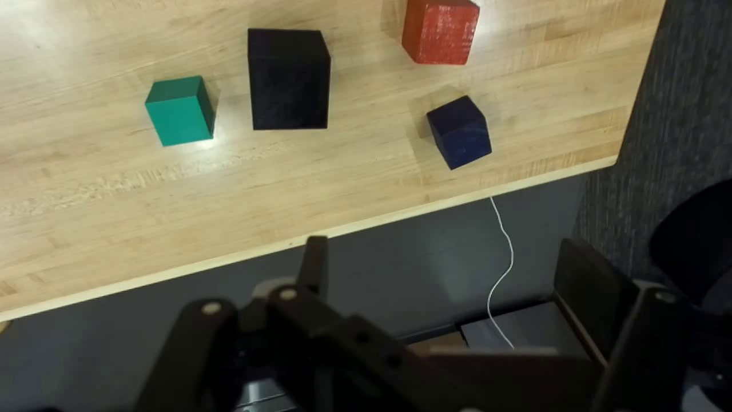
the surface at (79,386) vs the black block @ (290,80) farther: the surface at (79,386)
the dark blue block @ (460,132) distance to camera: 43.8 cm
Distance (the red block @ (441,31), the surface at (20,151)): 41.3 cm
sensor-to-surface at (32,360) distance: 204.9 cm
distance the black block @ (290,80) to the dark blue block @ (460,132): 18.9 cm
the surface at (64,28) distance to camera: 34.8 cm
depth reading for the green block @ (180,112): 36.8 cm
